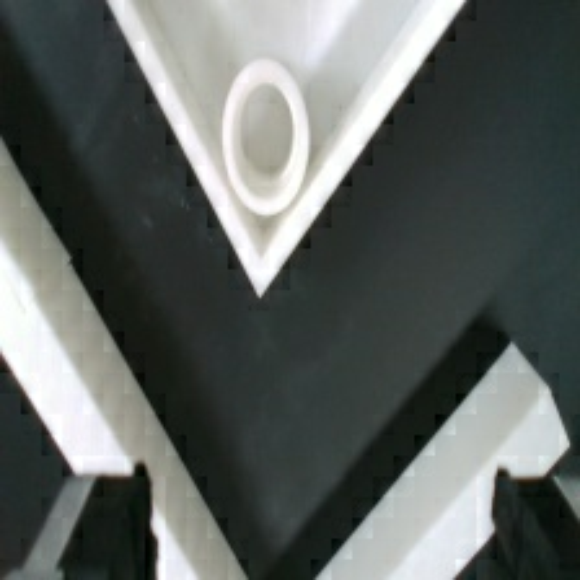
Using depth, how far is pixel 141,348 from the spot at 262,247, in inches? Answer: Around 2.9 inches.
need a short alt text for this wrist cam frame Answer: White angular parts on a dark surface, gripper fingers below
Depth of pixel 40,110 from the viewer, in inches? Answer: It's 6.8 inches away.
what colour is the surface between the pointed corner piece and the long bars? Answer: dark grey, nearly black
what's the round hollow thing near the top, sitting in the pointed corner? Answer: a ring or short tube
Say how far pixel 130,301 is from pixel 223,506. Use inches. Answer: About 2.9 inches.
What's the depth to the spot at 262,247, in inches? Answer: It's about 6.3 inches away.
